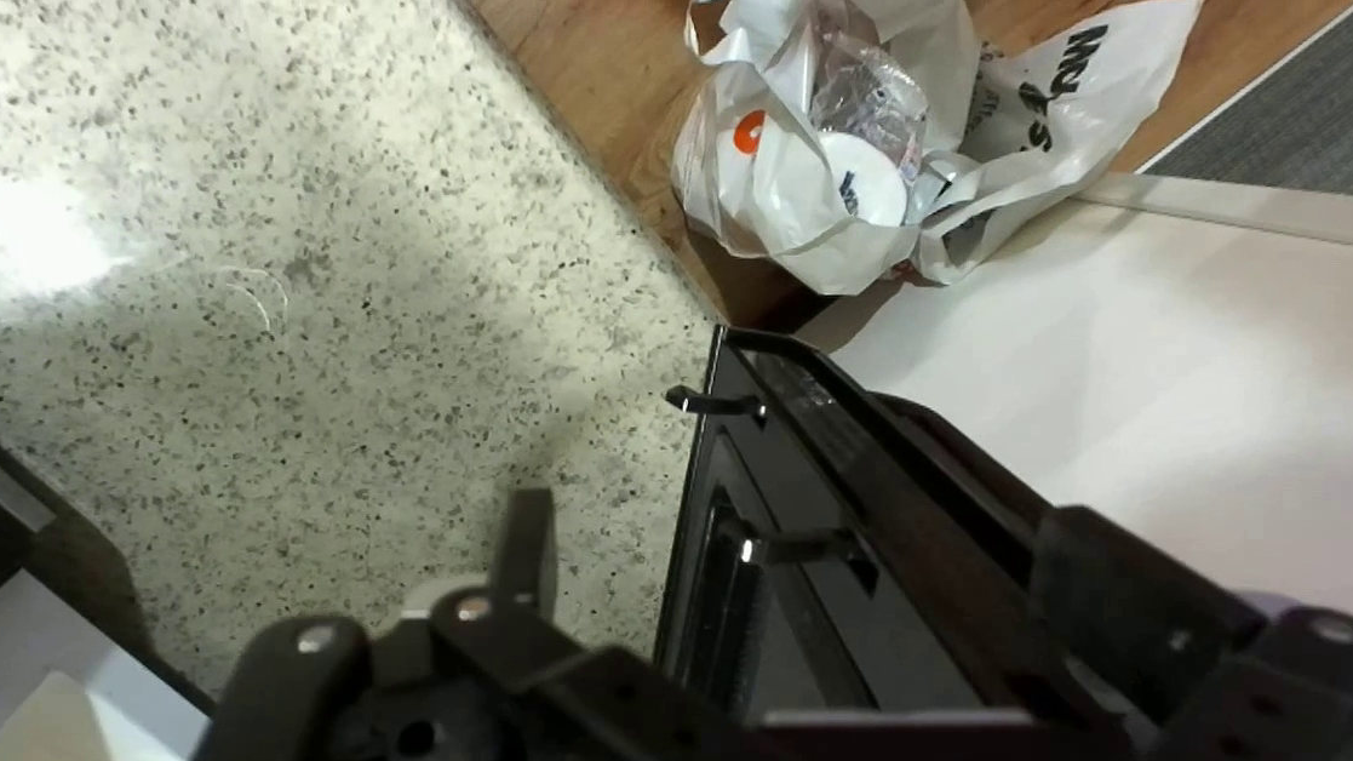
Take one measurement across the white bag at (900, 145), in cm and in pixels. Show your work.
Real size ≈ 50.1 cm
Endpoints: (676, 145), (1123, 145)
Size in the image = 1123 - 676 = 447 px
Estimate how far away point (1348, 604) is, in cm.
43.3
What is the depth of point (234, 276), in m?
0.36
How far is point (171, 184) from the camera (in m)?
0.35
